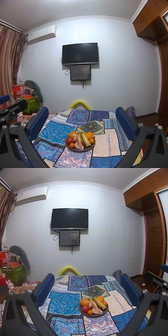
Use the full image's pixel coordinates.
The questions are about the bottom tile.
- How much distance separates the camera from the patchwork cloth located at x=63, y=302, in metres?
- 0.476 m
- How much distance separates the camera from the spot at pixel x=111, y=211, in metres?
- 1.599 m
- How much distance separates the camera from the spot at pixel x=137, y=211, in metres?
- 1.724 m
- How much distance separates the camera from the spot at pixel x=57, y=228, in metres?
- 1.385 m
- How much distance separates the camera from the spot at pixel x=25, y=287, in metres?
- 0.769 m
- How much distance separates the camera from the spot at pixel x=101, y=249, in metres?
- 1.637 m
